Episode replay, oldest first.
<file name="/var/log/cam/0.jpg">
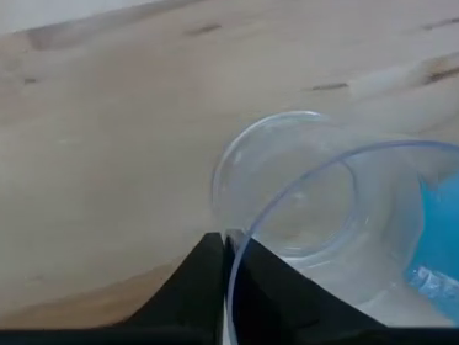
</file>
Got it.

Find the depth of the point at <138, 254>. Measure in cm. 16.4cm
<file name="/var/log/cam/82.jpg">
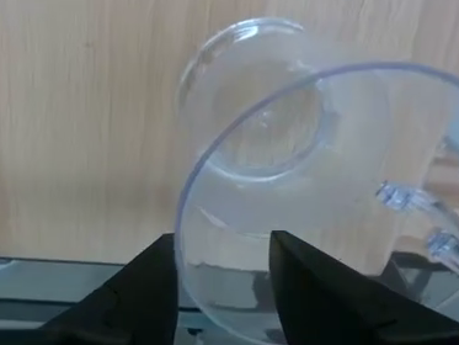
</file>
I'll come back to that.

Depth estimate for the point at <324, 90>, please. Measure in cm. 16.1cm
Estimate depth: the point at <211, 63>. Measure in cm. 14.8cm
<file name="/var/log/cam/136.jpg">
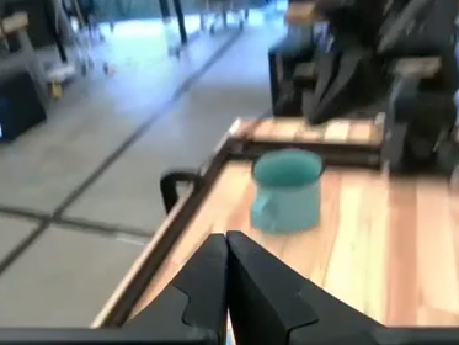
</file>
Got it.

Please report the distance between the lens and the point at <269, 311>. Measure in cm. 6.8cm
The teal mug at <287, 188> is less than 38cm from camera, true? no
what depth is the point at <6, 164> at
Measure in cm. 288.4cm
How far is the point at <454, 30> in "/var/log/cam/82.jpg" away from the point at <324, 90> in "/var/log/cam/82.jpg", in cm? 5.3cm
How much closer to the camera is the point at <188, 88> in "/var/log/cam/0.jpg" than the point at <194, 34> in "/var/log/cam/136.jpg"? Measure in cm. 496.4cm
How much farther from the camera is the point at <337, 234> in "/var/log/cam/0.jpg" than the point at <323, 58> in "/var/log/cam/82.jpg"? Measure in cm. 2.6cm
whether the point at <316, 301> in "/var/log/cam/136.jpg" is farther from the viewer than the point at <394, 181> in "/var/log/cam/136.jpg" no
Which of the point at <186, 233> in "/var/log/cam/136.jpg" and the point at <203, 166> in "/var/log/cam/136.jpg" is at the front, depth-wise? the point at <186, 233> in "/var/log/cam/136.jpg"
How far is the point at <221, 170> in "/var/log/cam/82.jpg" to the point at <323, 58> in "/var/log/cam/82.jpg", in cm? 5.7cm
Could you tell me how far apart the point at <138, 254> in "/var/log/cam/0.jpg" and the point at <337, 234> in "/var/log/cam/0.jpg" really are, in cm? 8.6cm
